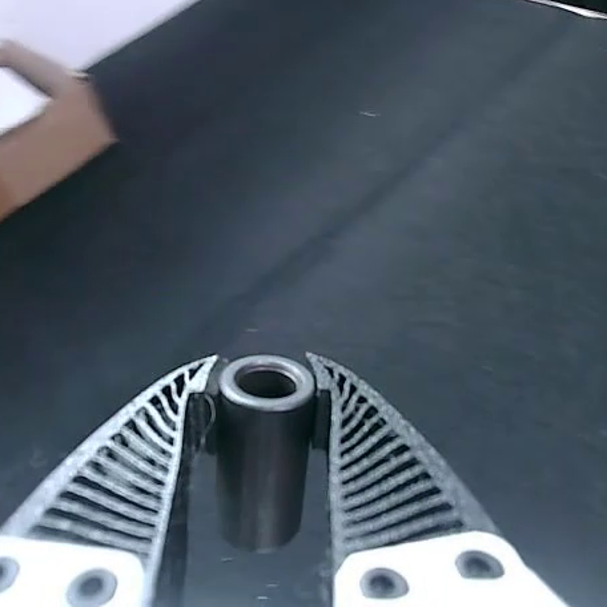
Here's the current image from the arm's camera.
Q1. i wonder if the upright sleeve is wider than 40mm
Return a boolean.
A1. false

Q2. What would a ruler say the upright sleeve is, lengthwise? Roughly is fine. Use a full sentence.
A2. The object referred to as the upright sleeve is roughly 42mm long.

Q3. I want to know how far the upright sleeve is from the camera. Roughly is fine. Use a full sentence.
A3. The upright sleeve has a depth from the camera of 121mm.

